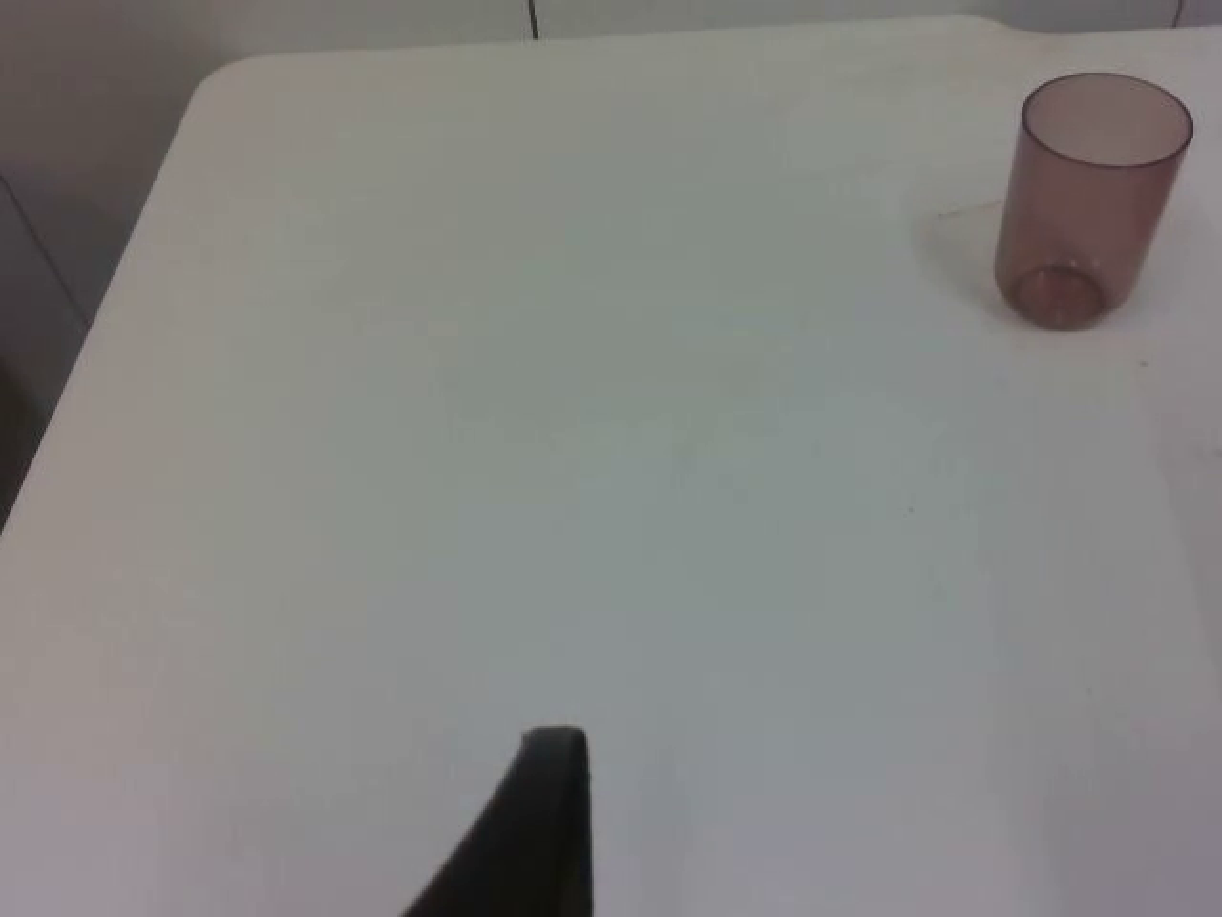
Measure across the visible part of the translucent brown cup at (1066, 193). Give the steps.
Actual span: about 6.5 cm
Edges: (1011, 172), (1156, 227)
Apparent span = sqrt((1156 - 1011)^2 + (227 - 172)^2) = 155 px
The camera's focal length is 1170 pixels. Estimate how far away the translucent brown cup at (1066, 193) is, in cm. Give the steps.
Distance = focal length * actual span / apparent span = 1170 * 6.5 / 155 = 49.1 cm
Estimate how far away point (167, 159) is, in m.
0.701
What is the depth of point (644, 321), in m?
0.579
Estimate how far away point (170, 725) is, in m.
0.447
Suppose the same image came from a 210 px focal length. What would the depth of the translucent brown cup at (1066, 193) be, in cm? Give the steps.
Distance = focal length * actual span / apparent span = 210 * 6.5 / 155 = 8.8 cm
